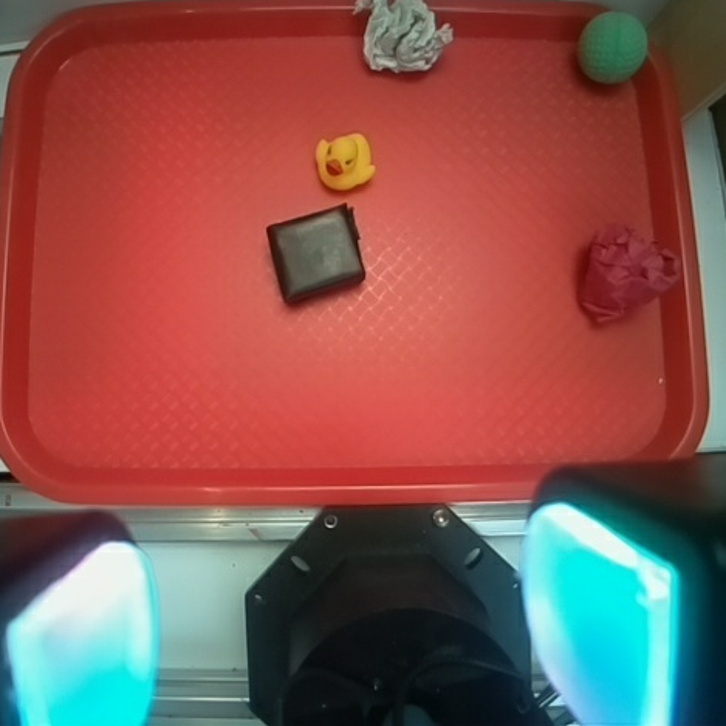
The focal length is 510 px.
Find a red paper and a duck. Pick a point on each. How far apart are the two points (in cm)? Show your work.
Red paper: at (626, 271), depth ≈ 26.5 cm
Duck: at (344, 161), depth ≈ 28.0 cm
Offset across the image ≈ 16.2 cm
Depth offset = 28.0 - 26.5 = 1.5 cm
Distance = sqrt(offset across the image^2 + depth offset^2) = sqrt(16.2^2 + 1.5^2) = 16.3 cm
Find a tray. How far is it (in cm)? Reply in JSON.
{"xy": [186, 434], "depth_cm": 28.9}
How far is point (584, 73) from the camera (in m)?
0.31
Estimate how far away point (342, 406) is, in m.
0.29
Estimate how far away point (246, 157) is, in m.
0.30
